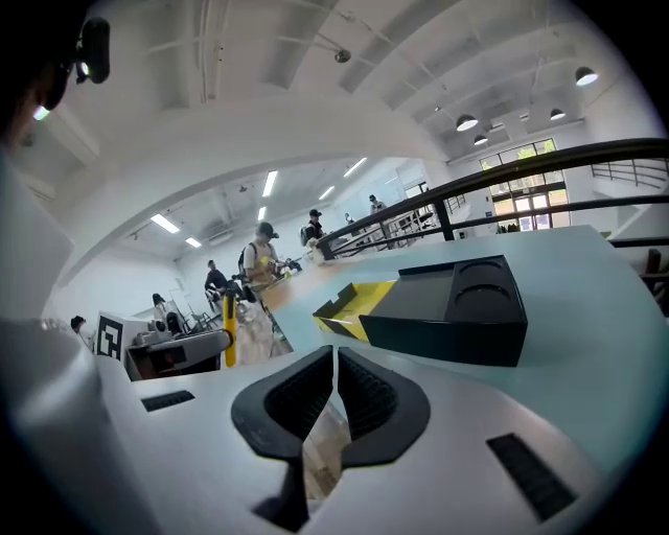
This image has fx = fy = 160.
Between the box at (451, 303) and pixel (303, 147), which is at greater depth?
pixel (303, 147)
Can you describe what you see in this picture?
A black gripper is in front of a pale blue-green tabletop holding an open black box with a yellow interior part, while several people stand in a large white room with black railings behind.
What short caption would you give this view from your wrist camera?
Gripper beside an open box
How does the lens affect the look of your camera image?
Wide fisheye distortion with dark corners
